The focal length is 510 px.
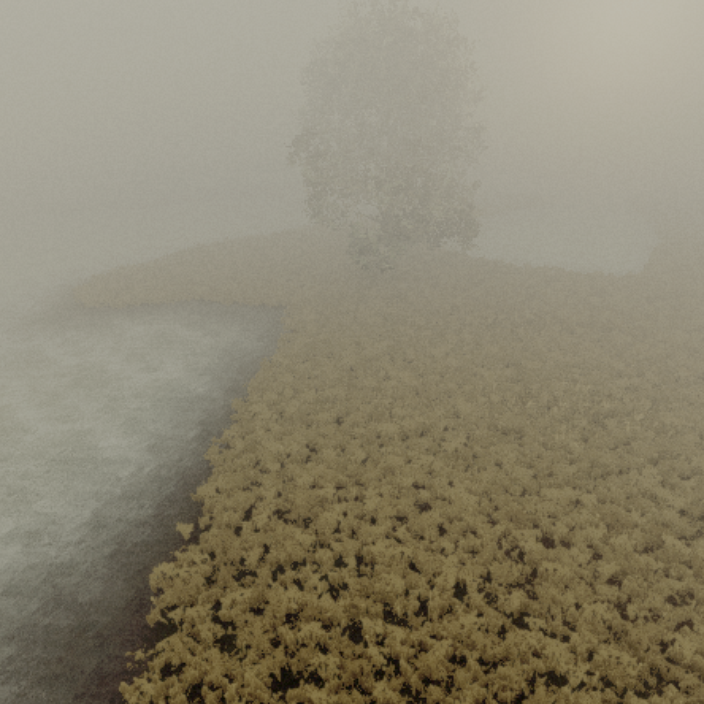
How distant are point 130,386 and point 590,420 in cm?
1920

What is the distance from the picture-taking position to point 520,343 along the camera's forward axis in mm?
25708

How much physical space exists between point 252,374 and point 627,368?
54.1 feet

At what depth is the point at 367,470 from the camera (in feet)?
53.9

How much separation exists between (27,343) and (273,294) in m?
15.3

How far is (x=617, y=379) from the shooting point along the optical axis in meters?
22.7

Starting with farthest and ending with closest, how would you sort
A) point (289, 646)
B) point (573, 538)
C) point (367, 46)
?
point (367, 46), point (573, 538), point (289, 646)

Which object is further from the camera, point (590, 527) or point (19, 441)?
point (19, 441)

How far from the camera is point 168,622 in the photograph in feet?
38.1

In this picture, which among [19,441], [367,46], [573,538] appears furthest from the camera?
[367,46]

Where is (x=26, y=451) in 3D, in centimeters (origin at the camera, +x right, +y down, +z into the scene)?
(-1227, 372, 1796)

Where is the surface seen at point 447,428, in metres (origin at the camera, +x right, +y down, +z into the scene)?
(3.48, 2.84, 19.51)

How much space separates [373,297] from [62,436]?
20.5 m

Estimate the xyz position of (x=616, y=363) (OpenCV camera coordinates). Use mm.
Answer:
(11429, 479, 23655)

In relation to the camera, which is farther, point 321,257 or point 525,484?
point 321,257

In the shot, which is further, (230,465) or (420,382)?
(420,382)

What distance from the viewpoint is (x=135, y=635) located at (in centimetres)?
1129

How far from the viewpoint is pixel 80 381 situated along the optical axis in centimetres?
2316

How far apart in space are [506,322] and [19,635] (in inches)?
994
